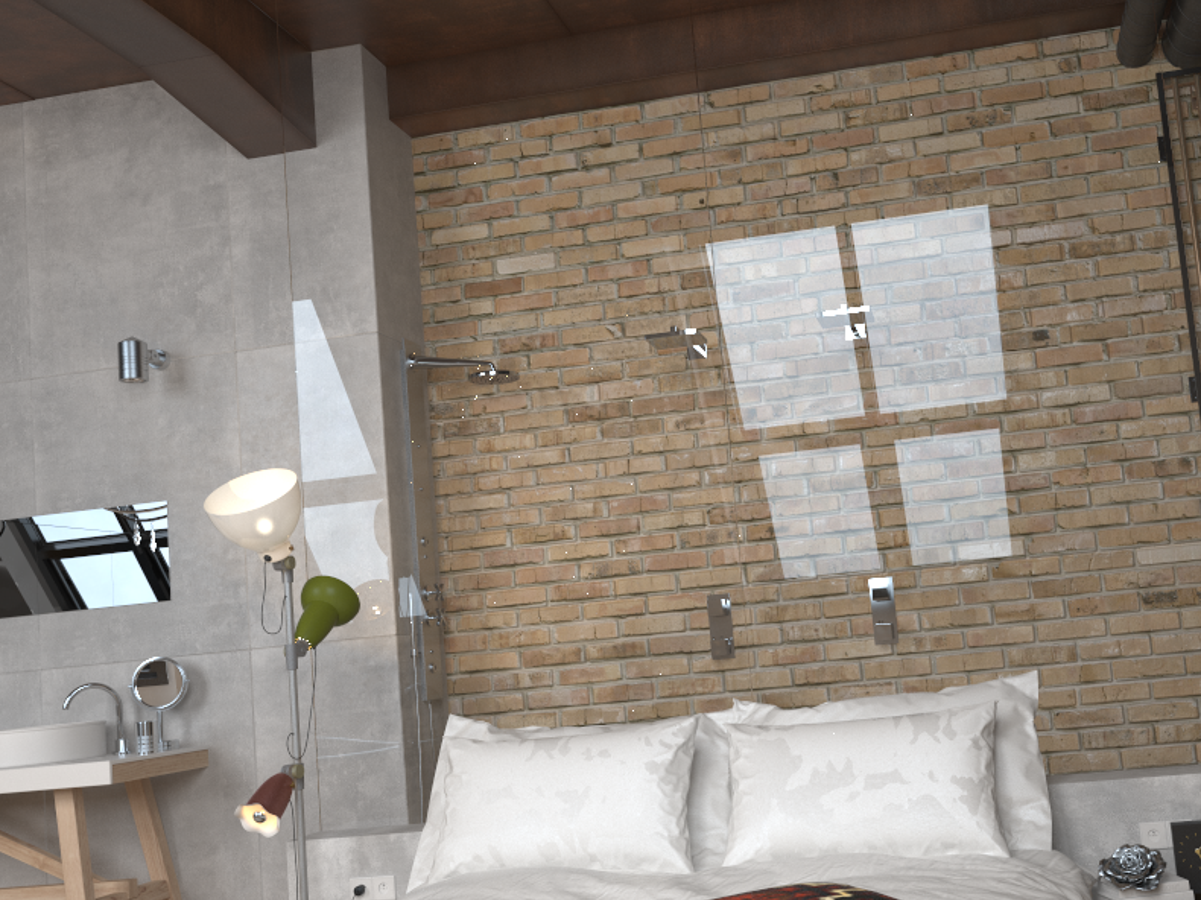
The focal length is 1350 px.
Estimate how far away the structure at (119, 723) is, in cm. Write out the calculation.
Edges: (63, 699), (127, 752)
Actual size ~ 30.5 cm
Size in the image = sqrt((127 - 63)**2 + (752 - 699)**2) = 83 px
Depth = focal length * actual size / size in the image = 1350 * 30.5 / 83 = 496.1 cm
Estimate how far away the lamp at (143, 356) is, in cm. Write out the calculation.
Edges: (117, 359), (168, 359)
Actual size ~ 19.2 cm
Size in the image = 168 - 117 = 51 px
Depth = focal length * actual size / size in the image = 1350 * 19.2 / 51 = 508.2 cm
